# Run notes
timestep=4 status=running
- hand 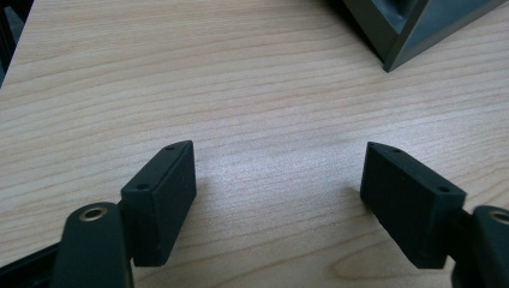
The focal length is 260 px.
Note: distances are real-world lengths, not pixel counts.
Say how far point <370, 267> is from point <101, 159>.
4.7 in
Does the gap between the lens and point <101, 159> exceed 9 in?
no
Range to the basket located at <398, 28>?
5.1 in
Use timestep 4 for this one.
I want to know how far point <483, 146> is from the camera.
4.7 in
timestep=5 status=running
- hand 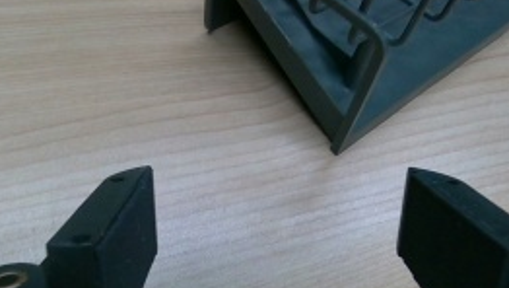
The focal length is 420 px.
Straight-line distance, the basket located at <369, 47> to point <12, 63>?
6.1 in
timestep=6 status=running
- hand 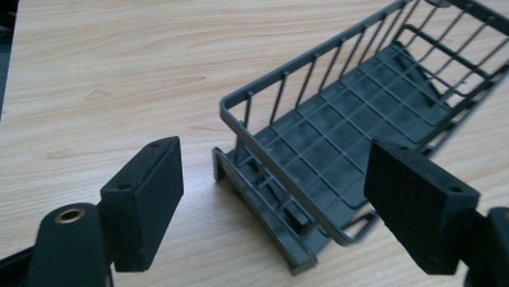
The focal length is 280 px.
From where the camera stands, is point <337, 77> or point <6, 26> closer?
point <337, 77>
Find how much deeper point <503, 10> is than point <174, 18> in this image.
4.0 in
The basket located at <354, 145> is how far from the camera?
10.4 in
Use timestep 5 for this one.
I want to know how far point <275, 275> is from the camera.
6.0 in
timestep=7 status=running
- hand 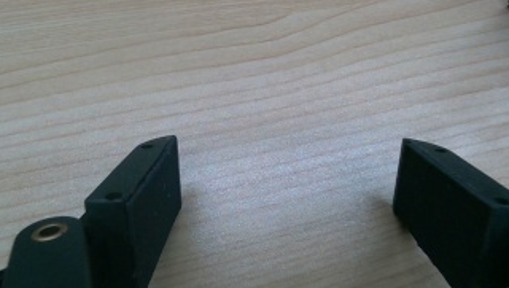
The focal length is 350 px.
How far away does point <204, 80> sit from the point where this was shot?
5.2 in
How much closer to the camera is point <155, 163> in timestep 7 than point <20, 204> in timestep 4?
1.1 in
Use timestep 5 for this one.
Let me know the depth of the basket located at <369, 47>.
6.7 in
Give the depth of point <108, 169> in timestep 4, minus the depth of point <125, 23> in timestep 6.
-8.0 in
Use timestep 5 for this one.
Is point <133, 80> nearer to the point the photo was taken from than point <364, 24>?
no
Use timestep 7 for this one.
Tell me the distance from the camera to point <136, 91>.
5.1 in
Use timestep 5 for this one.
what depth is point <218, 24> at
8.7 in
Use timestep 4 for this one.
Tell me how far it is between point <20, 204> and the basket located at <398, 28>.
7.4 in
